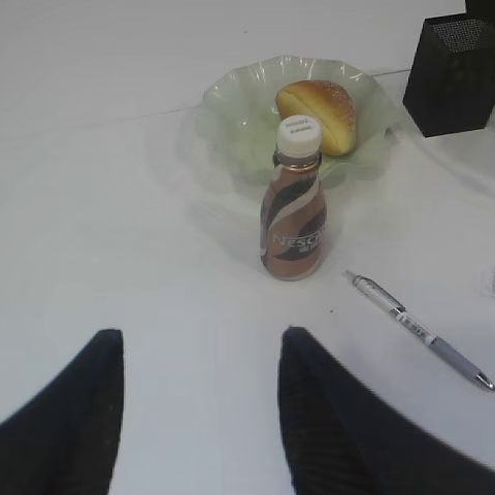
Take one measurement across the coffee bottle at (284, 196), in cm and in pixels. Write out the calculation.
Actual span ≈ 4.7 cm
Edge pixels: (264, 196), (323, 198)
Apparent span = √((323 - 264)² + (198 - 196)²) = 59 px
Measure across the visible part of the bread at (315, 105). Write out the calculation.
Actual span ≈ 9.8 cm
Edge pixels: (290, 85), (355, 137)
Apparent span = √((355 - 290)² + (137 - 85)²) = 83 px
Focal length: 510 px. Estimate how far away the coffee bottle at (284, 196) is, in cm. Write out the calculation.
Distance from the camera = focal length × actual span / apparent span = 510 × 4.7 / 59 = 40.6 cm
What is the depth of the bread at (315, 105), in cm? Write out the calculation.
Distance from the camera = focal length × actual span / apparent span = 510 × 9.8 / 83 = 60.2 cm
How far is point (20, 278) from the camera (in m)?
0.52
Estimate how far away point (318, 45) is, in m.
0.73
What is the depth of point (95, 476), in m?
0.09
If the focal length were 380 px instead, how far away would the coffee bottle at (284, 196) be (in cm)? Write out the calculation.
Distance from the camera = focal length × actual span / apparent span = 380 × 4.7 / 59 = 30.3 cm
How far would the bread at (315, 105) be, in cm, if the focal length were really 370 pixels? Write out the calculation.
Distance from the camera = focal length × actual span / apparent span = 370 × 9.8 / 83 = 43.7 cm
